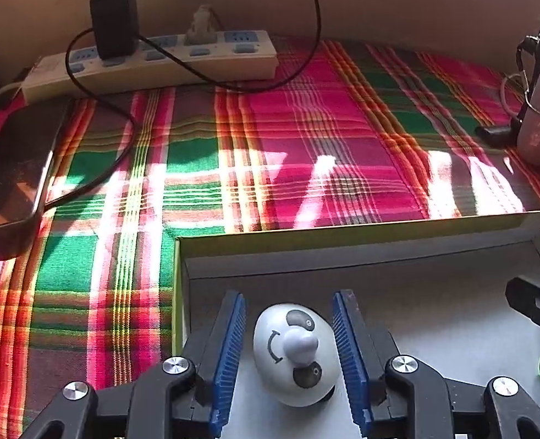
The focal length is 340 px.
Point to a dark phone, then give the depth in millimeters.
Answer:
(10,176), 187 millimeters

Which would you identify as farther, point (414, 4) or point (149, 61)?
point (414, 4)

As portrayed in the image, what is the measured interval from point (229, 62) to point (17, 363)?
0.278 meters

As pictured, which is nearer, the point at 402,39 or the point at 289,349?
the point at 289,349

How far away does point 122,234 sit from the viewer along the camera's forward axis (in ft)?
0.594

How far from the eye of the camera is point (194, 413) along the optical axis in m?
0.068

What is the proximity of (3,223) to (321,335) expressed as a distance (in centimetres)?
19.4

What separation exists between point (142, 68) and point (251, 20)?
16.7cm

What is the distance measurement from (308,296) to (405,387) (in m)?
0.094

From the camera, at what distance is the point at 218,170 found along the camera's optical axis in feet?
0.703

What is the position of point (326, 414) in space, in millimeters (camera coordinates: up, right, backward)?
(-84, 23, -128)

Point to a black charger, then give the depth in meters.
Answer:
(114, 21), 0.248 meters

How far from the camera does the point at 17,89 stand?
10.79 inches

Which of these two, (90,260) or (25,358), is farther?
(90,260)

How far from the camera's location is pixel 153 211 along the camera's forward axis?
0.192 m

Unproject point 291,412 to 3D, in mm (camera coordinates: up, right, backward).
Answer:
(-82, 8, -128)

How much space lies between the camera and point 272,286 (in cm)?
16.5

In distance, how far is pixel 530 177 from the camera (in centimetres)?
24.7

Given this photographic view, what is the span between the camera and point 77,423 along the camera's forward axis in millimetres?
55
